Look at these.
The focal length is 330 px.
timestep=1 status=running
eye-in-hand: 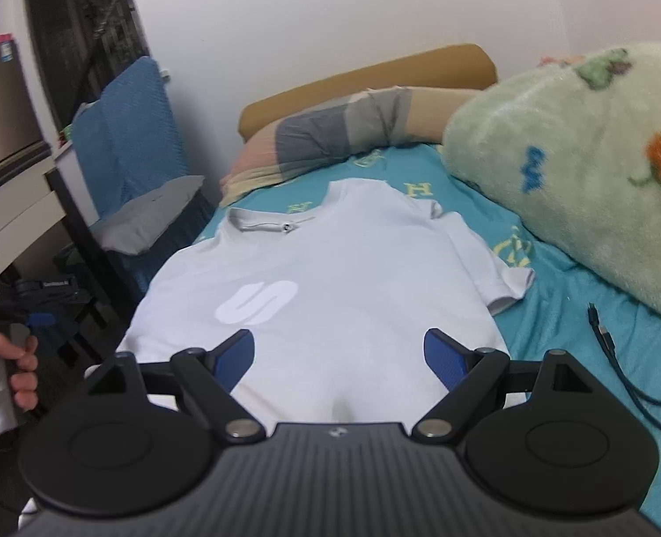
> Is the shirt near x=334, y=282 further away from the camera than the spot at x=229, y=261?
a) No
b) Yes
a
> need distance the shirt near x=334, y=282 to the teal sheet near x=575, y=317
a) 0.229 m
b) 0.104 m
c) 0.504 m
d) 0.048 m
a
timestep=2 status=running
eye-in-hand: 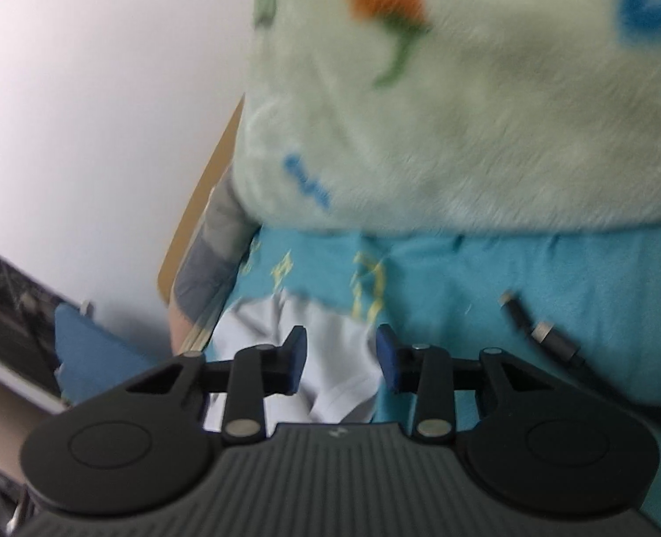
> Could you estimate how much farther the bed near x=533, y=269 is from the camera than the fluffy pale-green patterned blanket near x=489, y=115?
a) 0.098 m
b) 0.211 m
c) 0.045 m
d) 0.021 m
c
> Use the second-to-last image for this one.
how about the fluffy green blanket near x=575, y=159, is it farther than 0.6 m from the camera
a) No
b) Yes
a
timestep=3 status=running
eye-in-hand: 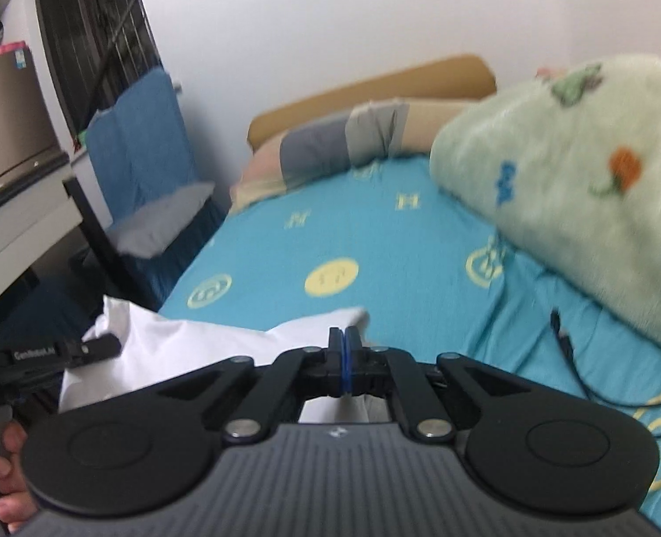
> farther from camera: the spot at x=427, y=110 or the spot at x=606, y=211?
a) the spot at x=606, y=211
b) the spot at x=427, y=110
b
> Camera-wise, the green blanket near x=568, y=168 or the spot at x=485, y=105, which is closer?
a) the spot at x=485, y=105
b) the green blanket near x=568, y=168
b
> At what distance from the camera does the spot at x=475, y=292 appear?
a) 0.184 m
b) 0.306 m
b
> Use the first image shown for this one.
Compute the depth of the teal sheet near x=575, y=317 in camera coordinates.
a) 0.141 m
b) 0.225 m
b
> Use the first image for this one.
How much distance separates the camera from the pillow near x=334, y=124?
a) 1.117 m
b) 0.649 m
b
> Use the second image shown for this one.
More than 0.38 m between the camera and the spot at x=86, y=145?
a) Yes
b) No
a
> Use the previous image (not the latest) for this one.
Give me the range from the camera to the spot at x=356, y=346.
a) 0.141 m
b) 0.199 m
b
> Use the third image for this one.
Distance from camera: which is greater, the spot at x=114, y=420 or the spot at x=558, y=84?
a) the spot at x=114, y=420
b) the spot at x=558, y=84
b
